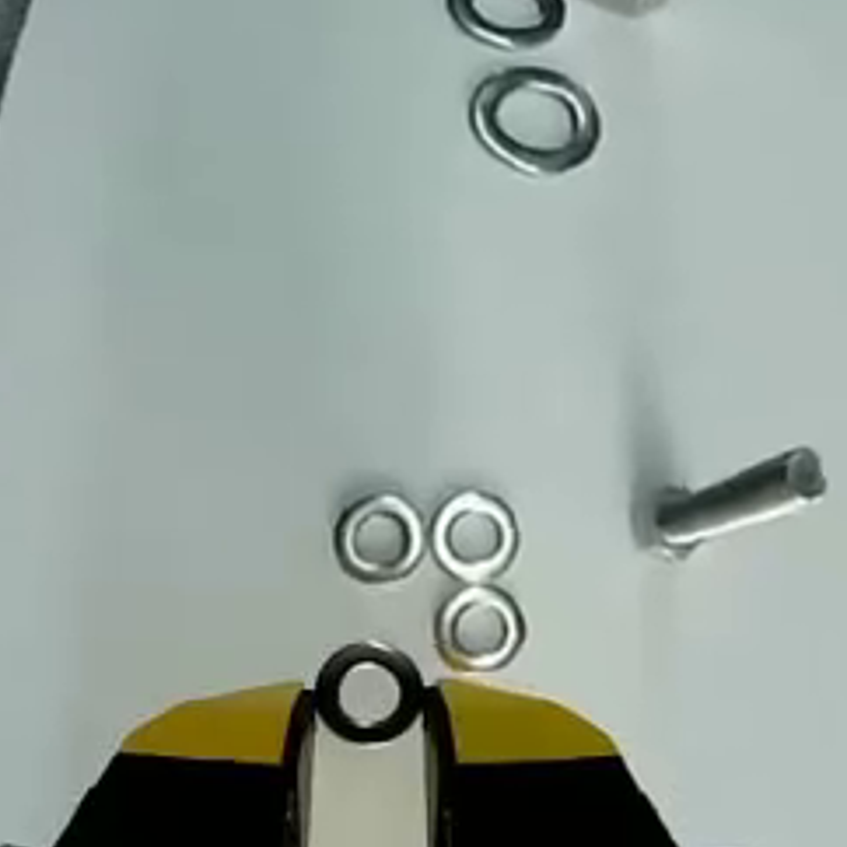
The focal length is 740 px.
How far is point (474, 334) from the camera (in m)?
0.169
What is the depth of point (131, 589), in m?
0.153
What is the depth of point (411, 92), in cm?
19.3
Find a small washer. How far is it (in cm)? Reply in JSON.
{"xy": [474, 505], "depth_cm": 15.6}
